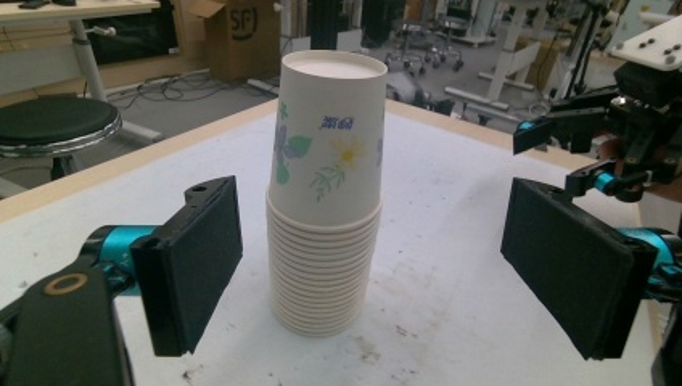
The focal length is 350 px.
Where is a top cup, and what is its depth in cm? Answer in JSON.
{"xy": [325, 179], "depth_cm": 17.7}
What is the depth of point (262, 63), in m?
2.597
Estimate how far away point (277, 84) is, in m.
2.507
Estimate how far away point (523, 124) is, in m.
0.345
